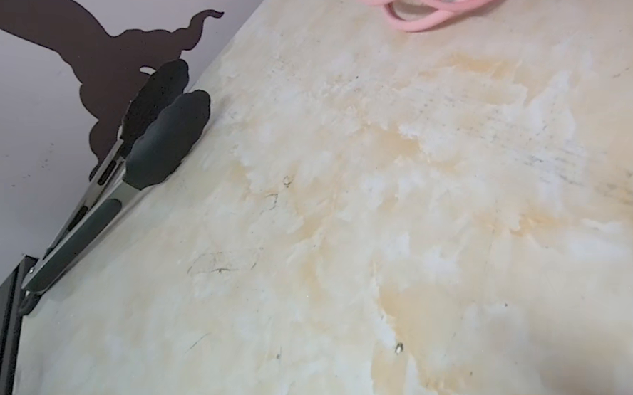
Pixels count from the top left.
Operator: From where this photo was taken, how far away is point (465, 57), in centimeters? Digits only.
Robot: 23.2
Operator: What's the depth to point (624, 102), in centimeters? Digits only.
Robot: 15.1
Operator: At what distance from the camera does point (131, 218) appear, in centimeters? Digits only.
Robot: 44.7
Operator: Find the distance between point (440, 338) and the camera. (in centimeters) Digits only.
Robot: 16.2
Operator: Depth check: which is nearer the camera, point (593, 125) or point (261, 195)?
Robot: point (593, 125)
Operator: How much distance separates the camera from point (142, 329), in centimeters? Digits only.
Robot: 32.5
